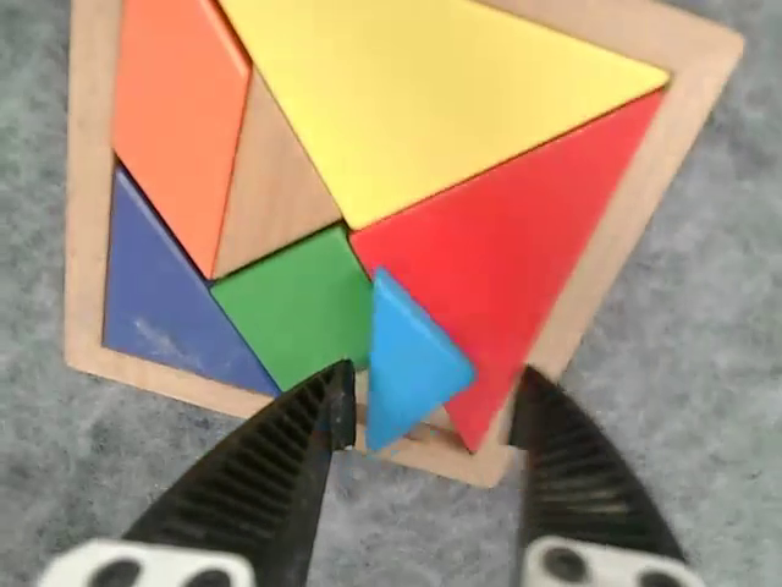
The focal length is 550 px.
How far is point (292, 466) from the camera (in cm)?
9.5
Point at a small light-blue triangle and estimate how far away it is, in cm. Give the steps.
Location: (409, 355)
Opposite edges: (371, 358), (471, 363)
Size in the image = sqrt((471 - 371)^2 + (363 - 358)^2) = 100 px
Physical size ≈ 2.5 cm
Depth = focal length * physical size / size in the image = 550 * 2.5 / 100 = 13.8 cm
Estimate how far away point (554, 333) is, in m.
0.145
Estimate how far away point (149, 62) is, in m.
0.114
